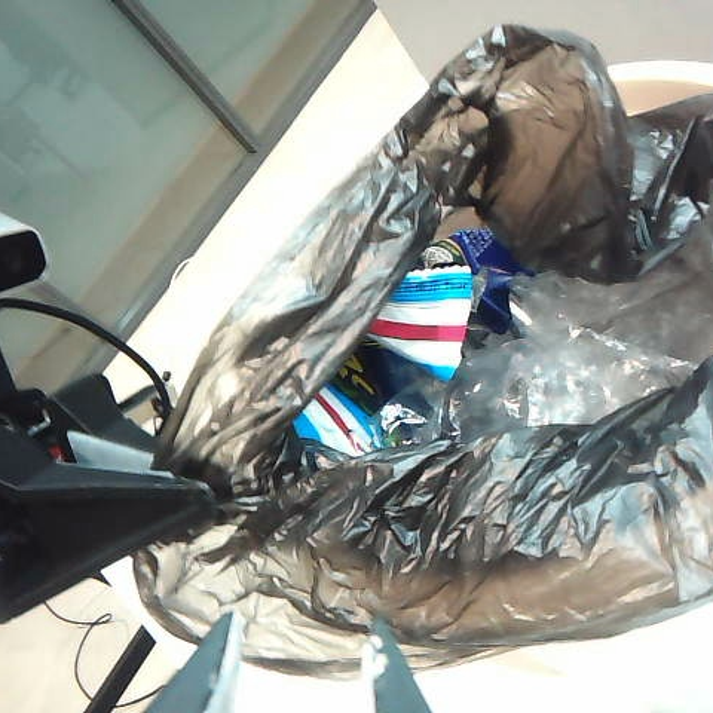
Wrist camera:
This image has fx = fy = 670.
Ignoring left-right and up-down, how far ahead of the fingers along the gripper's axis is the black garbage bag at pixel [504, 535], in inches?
~2.4 inches
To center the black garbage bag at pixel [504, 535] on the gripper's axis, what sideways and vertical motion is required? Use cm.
4.3 centimetres to the right / 4.6 centimetres down
